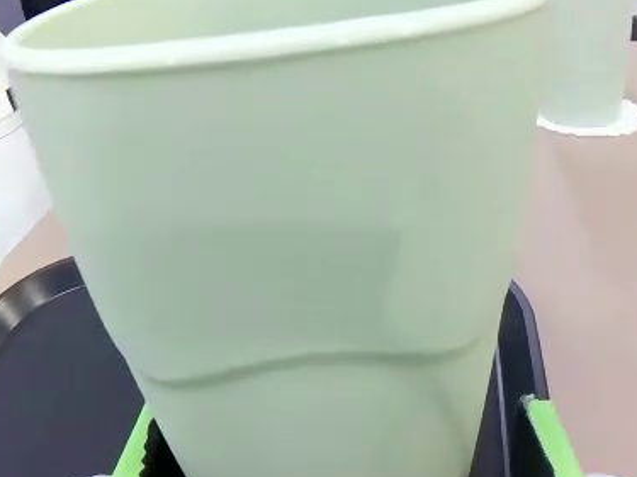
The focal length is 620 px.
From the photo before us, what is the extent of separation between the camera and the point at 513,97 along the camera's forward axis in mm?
67

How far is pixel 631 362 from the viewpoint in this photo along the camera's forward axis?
0.724ft

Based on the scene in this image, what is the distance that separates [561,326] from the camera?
24.6 cm

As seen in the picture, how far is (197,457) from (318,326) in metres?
0.04

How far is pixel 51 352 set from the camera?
0.27 metres

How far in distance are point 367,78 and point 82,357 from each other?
247 millimetres

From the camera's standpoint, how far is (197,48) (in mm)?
54

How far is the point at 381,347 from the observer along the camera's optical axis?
0.261 feet

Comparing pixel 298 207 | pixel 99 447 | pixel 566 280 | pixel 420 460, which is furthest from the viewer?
pixel 566 280

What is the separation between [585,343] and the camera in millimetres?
235

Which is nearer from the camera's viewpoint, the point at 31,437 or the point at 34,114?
the point at 34,114

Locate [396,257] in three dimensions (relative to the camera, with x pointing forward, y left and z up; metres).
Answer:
(0.071, -0.009, -0.002)

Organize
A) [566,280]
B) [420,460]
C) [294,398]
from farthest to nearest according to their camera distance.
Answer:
[566,280], [420,460], [294,398]

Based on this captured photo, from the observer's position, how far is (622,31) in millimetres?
374

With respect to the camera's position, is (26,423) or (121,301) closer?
(121,301)

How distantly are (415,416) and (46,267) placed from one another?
0.901 ft

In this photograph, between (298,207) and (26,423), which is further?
(26,423)

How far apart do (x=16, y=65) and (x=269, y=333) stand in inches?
1.75

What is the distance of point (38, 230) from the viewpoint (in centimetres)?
38.9

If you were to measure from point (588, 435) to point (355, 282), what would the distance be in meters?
0.17

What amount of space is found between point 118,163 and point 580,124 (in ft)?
1.36

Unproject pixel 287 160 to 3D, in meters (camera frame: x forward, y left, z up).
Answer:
(0.061, 0.003, 0.008)

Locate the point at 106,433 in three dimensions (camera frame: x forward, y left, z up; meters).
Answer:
(0.225, 0.084, -0.076)
